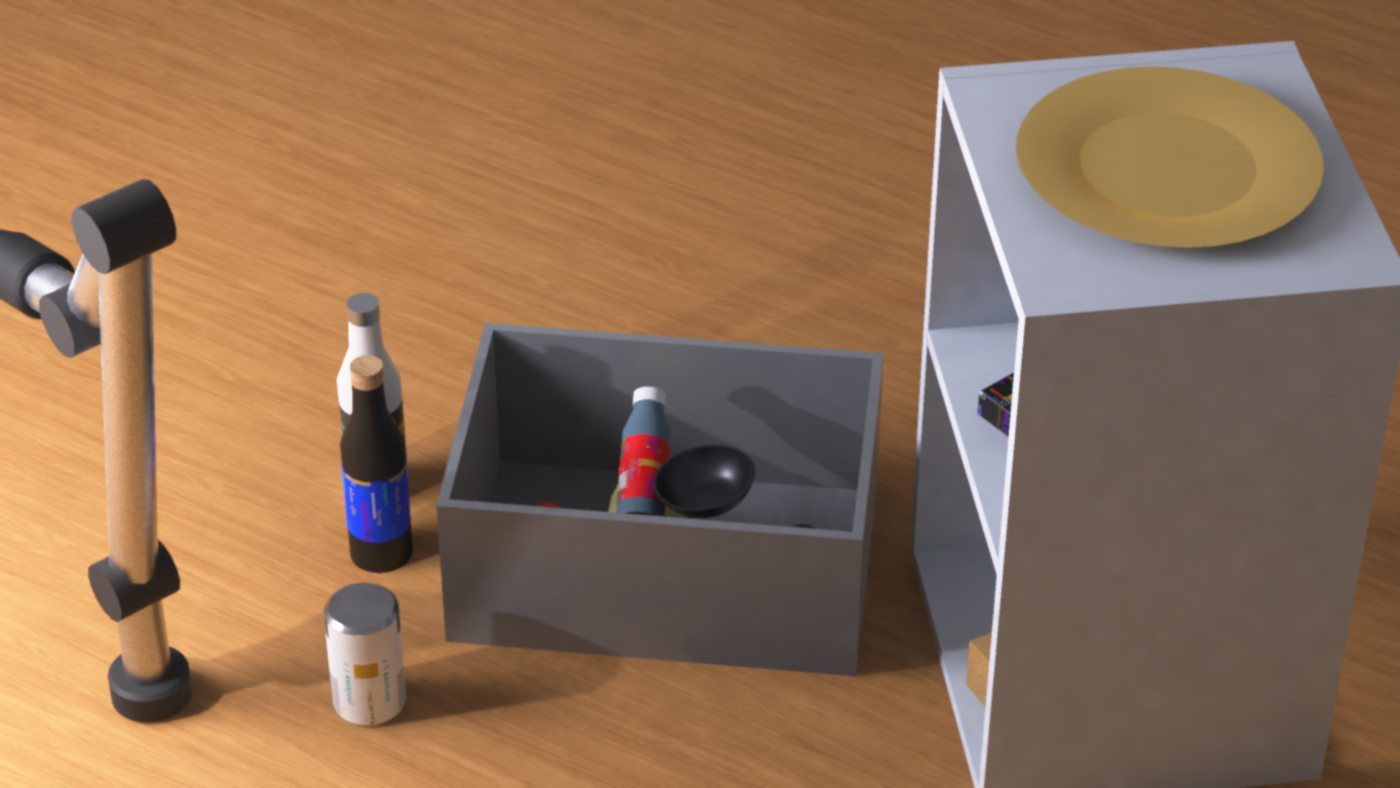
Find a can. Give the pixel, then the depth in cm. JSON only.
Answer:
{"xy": [365, 653], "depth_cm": 283.2}

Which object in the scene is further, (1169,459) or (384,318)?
(384,318)

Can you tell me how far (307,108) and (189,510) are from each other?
672 millimetres

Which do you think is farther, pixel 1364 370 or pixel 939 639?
pixel 939 639

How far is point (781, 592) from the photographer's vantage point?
2.89 m

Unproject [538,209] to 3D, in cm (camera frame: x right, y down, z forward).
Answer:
(-17.4, -19.9, 348.2)

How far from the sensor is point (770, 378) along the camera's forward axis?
120.30 inches

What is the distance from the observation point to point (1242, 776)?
9.297 feet

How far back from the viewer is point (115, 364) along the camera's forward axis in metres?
2.59

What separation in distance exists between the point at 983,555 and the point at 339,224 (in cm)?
84.4

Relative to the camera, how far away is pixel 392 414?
10.011 ft

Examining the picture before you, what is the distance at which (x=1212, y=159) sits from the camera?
2.60 m

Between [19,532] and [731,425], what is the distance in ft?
2.26

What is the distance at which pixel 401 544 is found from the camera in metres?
3.04

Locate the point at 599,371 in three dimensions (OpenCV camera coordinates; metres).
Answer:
(-0.096, -0.021, 3.075)

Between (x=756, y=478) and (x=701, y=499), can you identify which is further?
(x=756, y=478)

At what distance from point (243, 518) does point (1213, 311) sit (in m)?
1.06

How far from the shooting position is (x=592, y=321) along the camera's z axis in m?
3.34
